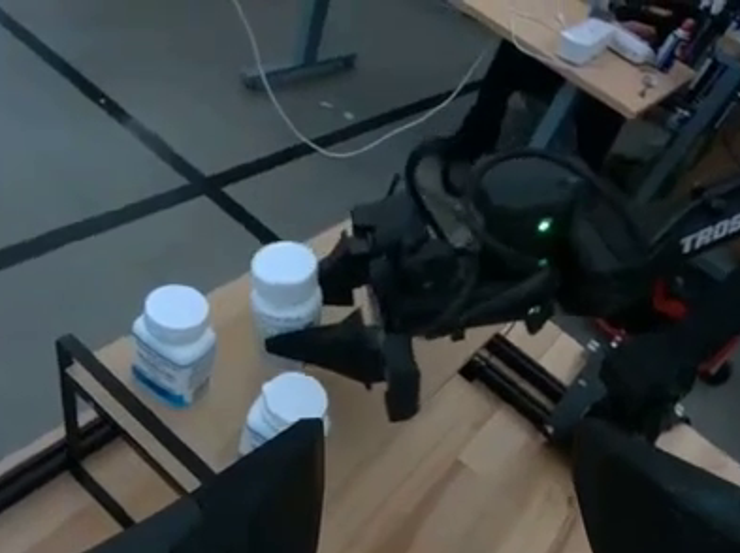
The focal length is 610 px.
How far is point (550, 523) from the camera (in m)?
0.66
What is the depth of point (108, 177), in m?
2.06
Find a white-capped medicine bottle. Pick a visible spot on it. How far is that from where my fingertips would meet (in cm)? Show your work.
Where the fingertips would meet: at (456, 451), depth ~ 11.0 cm
White-capped medicine bottle: at (285, 298), depth ~ 43.1 cm
Ahead = object depth - fingertip depth = 43.1 - 11.0 = 32.1 cm
Right of the fingertips ~ -9.1 cm
Down from the fingertips ~ -5.2 cm
Total distance = sqrt(ahead**2 + right**2 + down**2) = sqrt(32.1**2 + (-9.1)**2 + (-5.2)**2) = 33.8 cm
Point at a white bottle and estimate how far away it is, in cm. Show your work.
Location: (172, 330)
Edge pixels: (136, 345), (215, 345)
Span in pixels = 215 - 136 = 79 px
True span ~ 5.2 cm
Distance = focal length * true span / span in pixels = 610 * 5.2 / 79 = 40.2 cm
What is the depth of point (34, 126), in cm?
209.7
